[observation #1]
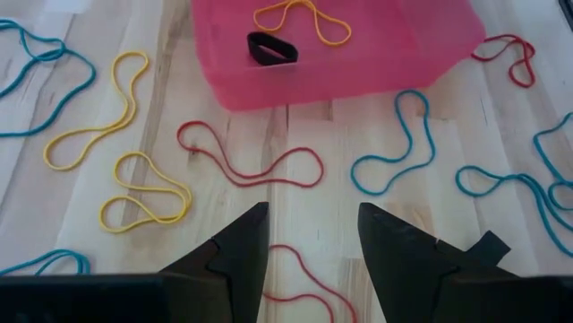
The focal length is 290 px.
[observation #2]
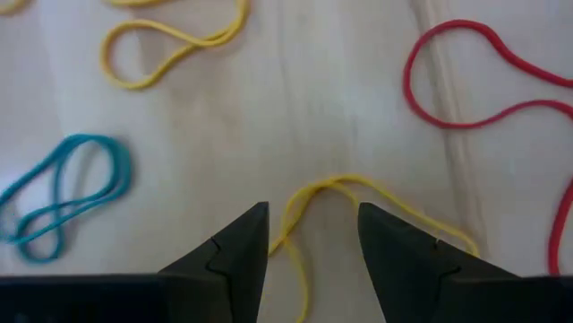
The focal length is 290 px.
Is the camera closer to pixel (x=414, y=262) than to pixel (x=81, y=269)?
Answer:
Yes
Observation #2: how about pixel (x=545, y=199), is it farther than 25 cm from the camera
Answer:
No
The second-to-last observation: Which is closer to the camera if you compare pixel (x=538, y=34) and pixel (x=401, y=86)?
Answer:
Pixel (x=401, y=86)
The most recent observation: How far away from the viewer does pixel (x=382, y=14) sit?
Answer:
11.6 cm
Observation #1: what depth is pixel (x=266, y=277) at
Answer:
22.4 cm
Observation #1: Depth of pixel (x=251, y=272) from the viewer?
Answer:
7.5 cm
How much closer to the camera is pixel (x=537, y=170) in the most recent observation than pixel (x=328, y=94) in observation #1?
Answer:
17.4 cm
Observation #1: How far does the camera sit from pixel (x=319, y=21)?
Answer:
32.7 cm
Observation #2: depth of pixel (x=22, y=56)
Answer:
13.2 cm
